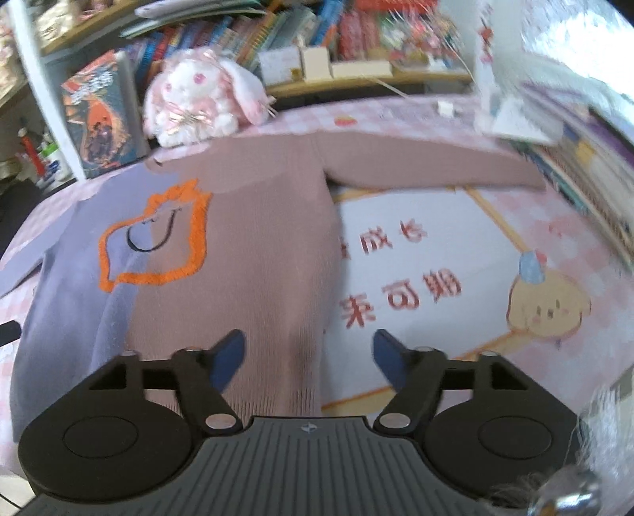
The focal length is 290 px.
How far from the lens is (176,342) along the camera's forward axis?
0.201 metres

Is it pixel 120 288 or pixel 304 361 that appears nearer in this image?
pixel 304 361

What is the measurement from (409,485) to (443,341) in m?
0.162

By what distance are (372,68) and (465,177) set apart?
358 millimetres

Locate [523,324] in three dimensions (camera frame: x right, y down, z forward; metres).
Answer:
(0.162, 0.045, 0.174)

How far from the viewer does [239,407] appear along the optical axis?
0.162 meters

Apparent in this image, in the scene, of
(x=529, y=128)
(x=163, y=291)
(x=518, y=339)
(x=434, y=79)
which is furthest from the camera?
(x=434, y=79)

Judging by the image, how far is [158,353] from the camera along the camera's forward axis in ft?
0.639

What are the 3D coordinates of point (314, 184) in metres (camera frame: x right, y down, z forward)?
(0.008, -0.080, 0.290)

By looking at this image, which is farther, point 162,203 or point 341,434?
point 162,203

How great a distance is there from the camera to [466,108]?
44.7 cm

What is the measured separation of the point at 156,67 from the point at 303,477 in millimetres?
668

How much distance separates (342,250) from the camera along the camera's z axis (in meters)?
0.249

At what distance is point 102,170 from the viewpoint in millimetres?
469

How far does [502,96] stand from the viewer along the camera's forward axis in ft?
1.114

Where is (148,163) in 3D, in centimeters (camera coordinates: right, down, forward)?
(-26.1, -16.7, 42.1)

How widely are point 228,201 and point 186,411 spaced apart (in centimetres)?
26.4

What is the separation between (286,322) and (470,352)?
12.8 centimetres

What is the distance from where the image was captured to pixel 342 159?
13.10 inches

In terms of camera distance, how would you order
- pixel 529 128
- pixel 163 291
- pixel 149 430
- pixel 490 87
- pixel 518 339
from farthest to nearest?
pixel 490 87
pixel 529 128
pixel 163 291
pixel 518 339
pixel 149 430

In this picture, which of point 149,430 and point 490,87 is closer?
point 149,430

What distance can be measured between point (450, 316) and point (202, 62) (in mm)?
483

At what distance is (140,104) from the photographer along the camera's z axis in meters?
0.454
